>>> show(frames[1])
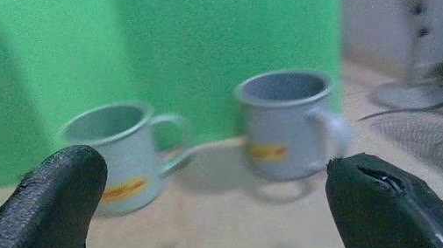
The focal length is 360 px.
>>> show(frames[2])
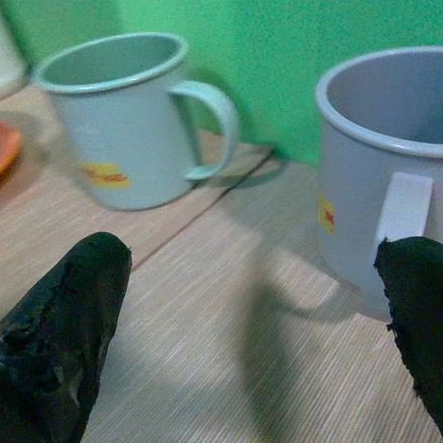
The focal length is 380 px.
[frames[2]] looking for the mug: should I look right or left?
left

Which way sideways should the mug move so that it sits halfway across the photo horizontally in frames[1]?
left

